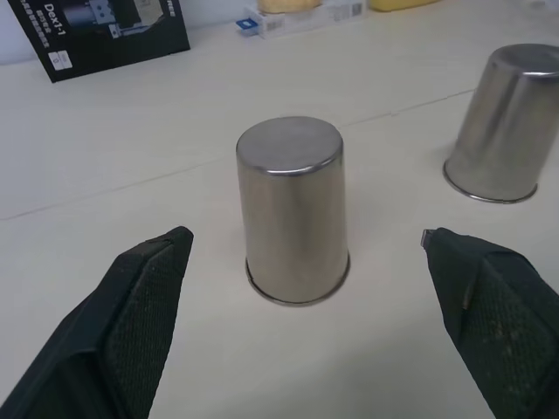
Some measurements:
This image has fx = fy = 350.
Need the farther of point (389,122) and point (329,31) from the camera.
It's point (329,31).
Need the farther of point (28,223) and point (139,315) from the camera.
It's point (28,223).
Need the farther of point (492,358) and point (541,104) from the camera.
It's point (541,104).
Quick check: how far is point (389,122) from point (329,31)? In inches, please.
~10.6 inches
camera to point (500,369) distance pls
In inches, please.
It's about 2.6 inches away.
